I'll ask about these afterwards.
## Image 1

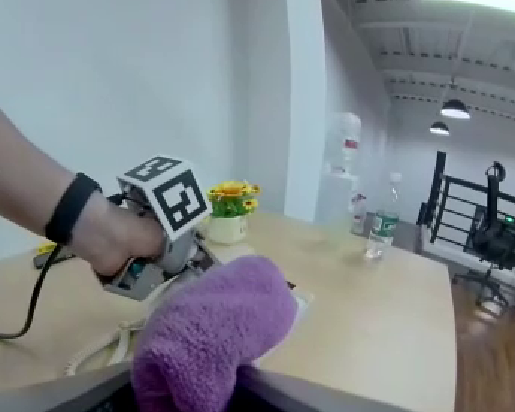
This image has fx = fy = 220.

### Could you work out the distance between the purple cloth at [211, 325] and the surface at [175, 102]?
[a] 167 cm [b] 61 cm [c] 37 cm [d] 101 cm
[d]

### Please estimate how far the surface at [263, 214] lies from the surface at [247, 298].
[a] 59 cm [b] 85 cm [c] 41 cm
[b]

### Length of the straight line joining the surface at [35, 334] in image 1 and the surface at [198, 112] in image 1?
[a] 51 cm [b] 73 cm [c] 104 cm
[c]

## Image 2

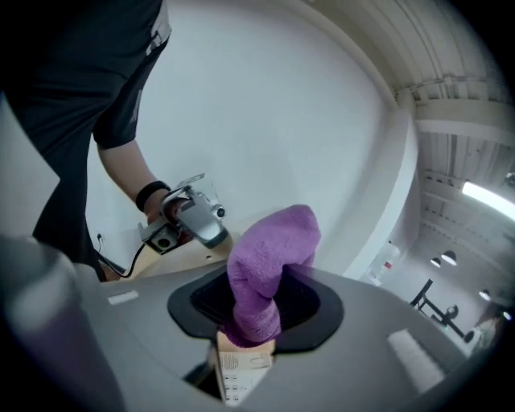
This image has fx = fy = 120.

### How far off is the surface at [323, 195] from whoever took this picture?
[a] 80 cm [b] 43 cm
[a]

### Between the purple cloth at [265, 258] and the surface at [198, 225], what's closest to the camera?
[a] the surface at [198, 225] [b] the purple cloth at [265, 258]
[b]

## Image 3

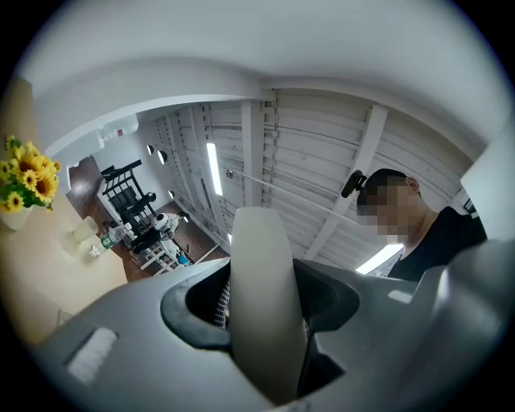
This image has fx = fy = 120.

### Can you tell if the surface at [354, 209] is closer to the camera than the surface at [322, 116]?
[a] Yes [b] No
[b]

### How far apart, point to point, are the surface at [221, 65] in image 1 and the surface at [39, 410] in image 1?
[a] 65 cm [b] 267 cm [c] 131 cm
[c]

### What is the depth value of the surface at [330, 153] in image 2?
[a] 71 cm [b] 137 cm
[a]

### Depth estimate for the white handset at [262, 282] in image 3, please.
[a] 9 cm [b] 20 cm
[a]

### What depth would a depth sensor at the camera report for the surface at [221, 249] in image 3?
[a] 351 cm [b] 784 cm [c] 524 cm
[c]

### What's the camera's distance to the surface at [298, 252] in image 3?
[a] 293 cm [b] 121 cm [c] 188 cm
[a]

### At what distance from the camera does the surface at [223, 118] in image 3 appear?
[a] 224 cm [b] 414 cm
[a]

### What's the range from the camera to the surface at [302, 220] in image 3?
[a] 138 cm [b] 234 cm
[b]

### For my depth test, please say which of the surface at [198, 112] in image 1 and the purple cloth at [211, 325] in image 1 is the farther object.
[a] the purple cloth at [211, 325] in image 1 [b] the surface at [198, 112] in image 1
[b]

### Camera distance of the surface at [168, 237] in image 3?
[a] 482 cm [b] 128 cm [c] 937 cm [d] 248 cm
[d]

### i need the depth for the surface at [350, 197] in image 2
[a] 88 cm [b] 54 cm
[a]

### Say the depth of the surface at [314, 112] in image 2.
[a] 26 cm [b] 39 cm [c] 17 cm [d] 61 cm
[d]

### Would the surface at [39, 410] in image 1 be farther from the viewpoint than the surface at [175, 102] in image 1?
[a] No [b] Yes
[a]

